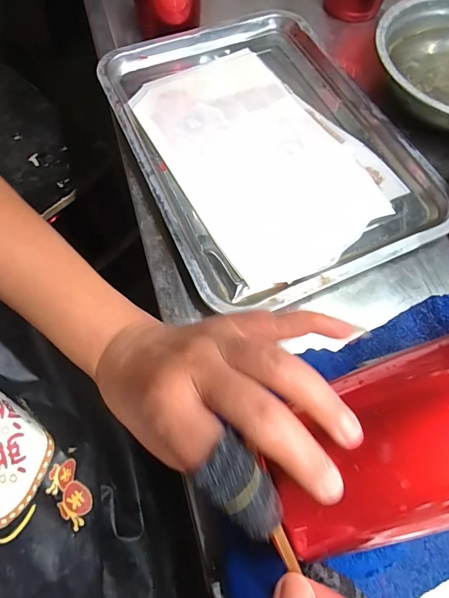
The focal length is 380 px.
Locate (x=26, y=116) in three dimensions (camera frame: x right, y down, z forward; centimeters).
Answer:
(-33.9, -31.2, 62.1)

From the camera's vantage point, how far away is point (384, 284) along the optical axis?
1.111 ft

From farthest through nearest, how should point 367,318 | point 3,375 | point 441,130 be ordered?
point 441,130
point 367,318
point 3,375

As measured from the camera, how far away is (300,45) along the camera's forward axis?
0.439m

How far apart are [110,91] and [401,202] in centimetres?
31.4

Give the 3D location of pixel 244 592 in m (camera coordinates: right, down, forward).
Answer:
(0.011, 0.160, 0.219)

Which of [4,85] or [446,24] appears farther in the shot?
[4,85]

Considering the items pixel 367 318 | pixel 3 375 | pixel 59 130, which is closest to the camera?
pixel 3 375

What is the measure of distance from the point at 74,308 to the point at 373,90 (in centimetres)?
38.5

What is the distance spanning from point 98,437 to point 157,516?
3.10 inches

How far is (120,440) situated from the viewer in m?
0.311

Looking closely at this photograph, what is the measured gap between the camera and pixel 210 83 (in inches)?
16.04

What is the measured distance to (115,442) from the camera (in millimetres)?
309

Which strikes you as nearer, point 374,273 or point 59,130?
point 374,273

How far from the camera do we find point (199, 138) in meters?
0.390

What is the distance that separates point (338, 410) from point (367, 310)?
176 mm

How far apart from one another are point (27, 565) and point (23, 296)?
145 mm

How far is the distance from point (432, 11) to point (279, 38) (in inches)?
6.75

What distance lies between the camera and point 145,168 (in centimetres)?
35.0

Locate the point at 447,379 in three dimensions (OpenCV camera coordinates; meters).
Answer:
(0.113, 0.040, 0.198)

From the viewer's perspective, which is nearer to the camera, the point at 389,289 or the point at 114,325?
the point at 114,325

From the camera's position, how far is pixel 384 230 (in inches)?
13.89

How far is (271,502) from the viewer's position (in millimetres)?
169
